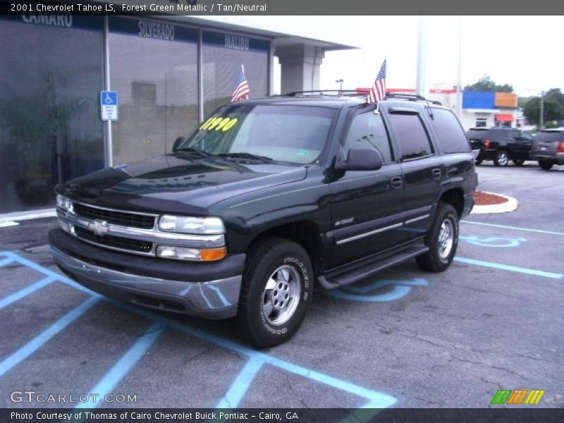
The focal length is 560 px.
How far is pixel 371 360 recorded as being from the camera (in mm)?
4102

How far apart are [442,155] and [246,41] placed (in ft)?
23.9

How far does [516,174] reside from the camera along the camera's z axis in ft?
67.1

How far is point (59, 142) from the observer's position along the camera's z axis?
9.68m

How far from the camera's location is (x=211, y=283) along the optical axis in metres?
3.65

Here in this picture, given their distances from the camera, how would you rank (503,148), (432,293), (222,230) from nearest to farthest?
(222,230)
(432,293)
(503,148)

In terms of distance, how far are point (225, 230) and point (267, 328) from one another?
0.88 m

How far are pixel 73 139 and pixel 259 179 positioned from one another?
675 cm

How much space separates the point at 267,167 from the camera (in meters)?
4.57

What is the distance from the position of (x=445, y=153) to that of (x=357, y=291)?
2008 millimetres

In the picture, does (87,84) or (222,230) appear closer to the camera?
(222,230)

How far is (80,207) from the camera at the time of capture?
13.9 ft

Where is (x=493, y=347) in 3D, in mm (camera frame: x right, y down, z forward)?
(1645, 1063, 4387)

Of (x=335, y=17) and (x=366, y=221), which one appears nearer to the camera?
(x=366, y=221)

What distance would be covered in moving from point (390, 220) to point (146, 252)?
8.17 feet

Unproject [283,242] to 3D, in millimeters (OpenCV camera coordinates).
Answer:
(8, 232, 4160)

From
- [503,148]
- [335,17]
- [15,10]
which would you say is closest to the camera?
[15,10]

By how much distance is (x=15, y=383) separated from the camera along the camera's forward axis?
3629 mm

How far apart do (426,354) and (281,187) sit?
1.66 meters

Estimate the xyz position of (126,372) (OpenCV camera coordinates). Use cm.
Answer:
(-105, 109, 381)

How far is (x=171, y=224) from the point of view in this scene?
3686 millimetres

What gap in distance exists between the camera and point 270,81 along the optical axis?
516 inches

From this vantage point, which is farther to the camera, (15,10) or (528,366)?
(15,10)
